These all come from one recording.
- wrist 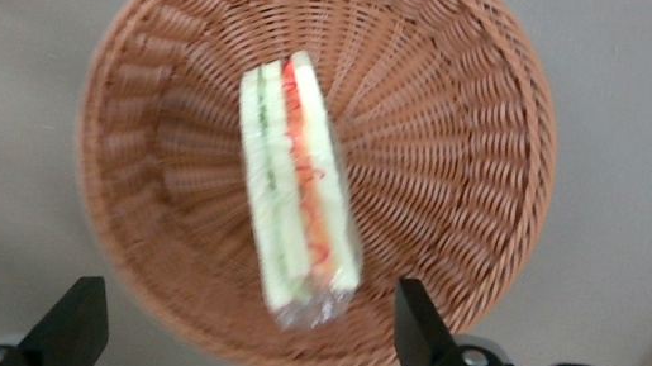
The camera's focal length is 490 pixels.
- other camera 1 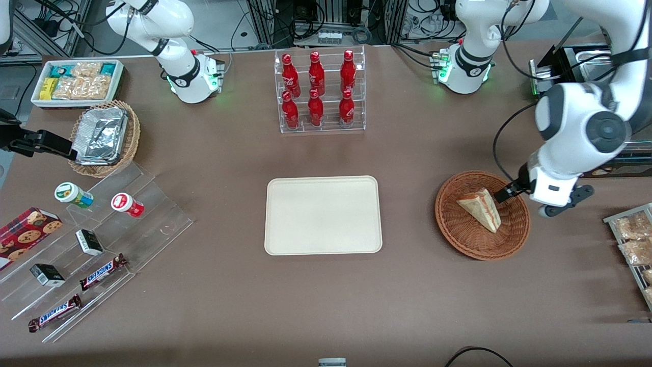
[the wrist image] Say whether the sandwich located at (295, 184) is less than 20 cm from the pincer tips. Yes.
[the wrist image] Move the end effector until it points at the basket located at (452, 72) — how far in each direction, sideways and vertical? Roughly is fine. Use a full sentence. To face the basket located at (452, 72) head-on, the hand should translate 12 cm right and 6 cm up.
